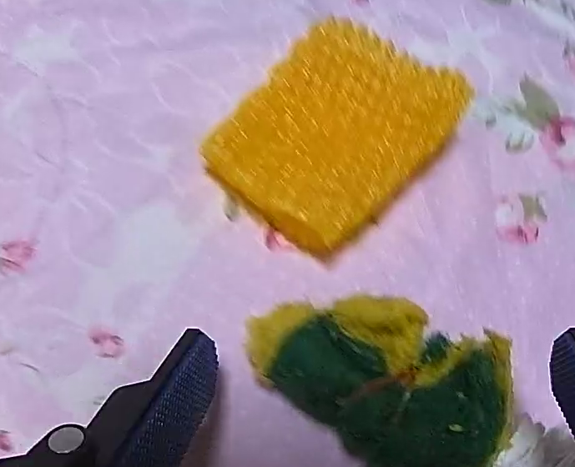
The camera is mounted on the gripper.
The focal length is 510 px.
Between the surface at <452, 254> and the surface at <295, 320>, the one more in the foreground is the surface at <295, 320>.
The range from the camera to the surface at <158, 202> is 161 millimeters.
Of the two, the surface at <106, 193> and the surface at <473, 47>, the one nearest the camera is the surface at <106, 193>.
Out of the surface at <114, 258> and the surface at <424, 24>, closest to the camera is the surface at <114, 258>.
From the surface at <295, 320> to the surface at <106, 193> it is 78 millimeters.
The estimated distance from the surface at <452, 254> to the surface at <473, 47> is 108 millimeters.
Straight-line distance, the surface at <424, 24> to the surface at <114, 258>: 166 millimeters.
